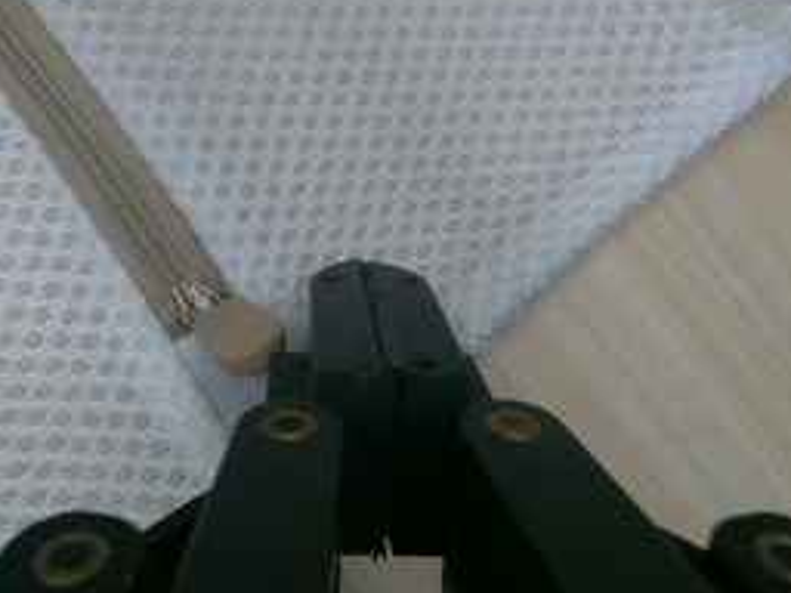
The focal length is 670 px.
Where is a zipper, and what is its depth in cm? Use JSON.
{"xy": [122, 196], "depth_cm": 11.5}
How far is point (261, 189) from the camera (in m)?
0.12
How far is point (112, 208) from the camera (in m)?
0.11
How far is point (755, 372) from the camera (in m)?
0.12
